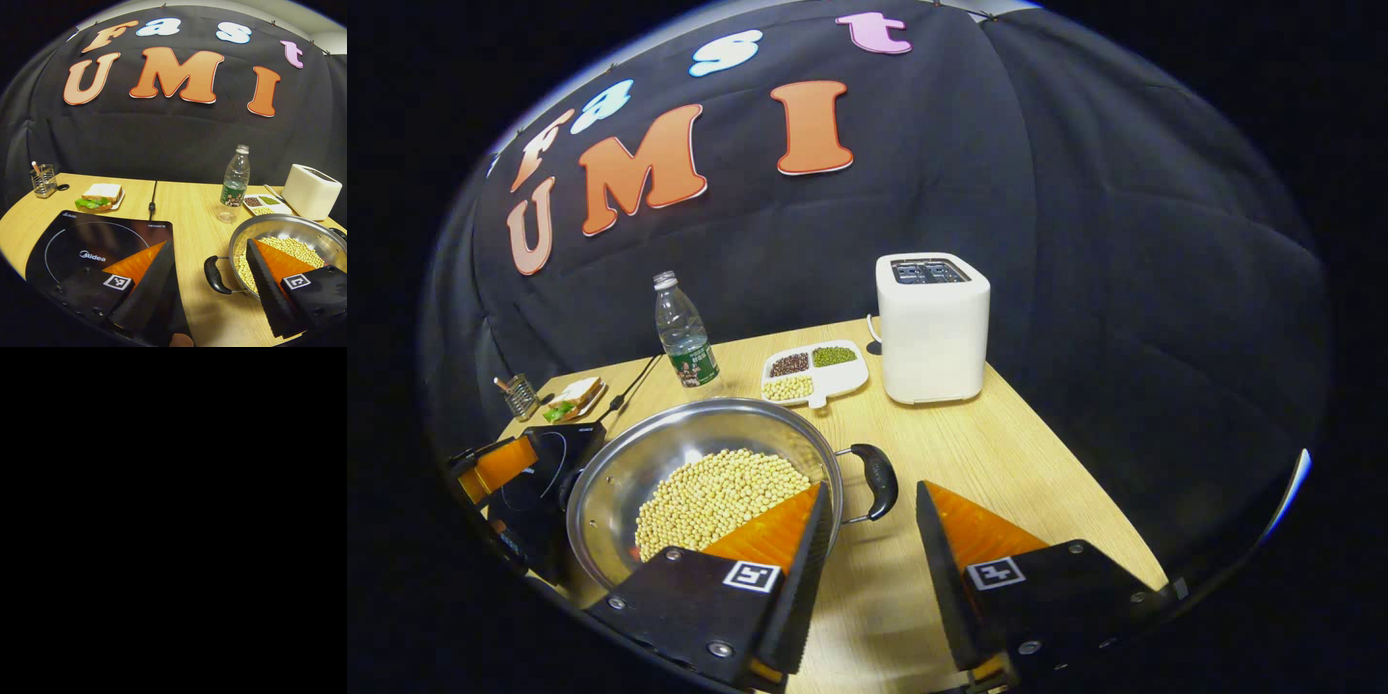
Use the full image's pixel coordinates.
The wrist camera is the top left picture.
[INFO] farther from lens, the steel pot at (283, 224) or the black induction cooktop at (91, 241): steel pot
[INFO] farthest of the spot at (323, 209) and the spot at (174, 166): spot at (174, 166)
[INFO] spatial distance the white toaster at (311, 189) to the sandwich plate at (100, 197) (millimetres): 609
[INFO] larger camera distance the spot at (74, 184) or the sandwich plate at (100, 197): spot at (74, 184)
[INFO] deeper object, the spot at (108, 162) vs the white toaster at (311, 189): spot at (108, 162)
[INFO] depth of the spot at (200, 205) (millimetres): 453
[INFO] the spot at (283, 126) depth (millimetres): 607
